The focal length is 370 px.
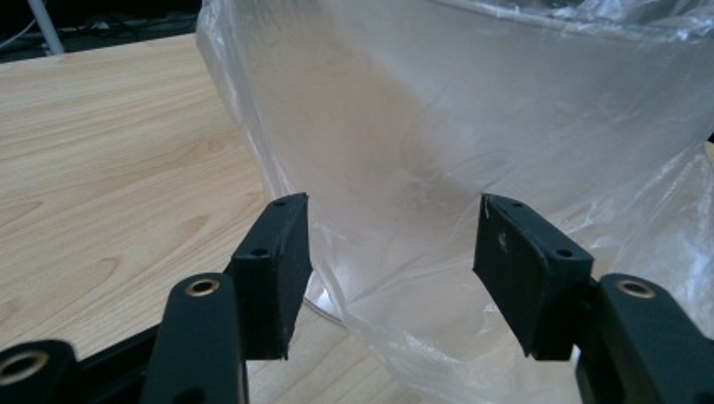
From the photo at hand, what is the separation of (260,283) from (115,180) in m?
0.206

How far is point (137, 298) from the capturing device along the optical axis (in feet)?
0.588

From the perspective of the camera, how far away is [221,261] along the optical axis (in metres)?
0.201

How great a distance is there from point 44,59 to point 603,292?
0.413 meters

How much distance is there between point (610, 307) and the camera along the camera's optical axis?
6.1cm

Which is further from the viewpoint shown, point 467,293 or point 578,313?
point 467,293

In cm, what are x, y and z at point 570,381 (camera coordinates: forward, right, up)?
(17.9, 10.6, -8.9)

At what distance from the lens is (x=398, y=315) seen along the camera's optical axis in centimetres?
19.0

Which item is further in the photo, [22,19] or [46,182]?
[22,19]

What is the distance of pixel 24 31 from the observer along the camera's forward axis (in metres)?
1.413

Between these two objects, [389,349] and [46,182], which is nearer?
[389,349]

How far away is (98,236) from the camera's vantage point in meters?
0.199

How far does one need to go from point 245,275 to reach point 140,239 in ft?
0.537

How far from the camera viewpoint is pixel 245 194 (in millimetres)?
237

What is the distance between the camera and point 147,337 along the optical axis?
0.064m

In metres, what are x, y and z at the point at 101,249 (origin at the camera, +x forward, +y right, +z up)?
(0.194, -0.136, -0.026)

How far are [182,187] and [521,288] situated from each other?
214 mm

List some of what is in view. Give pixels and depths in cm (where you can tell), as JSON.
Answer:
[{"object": "table", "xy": [108, 152], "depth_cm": 24.3}, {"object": "bag", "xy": [470, 143]}]
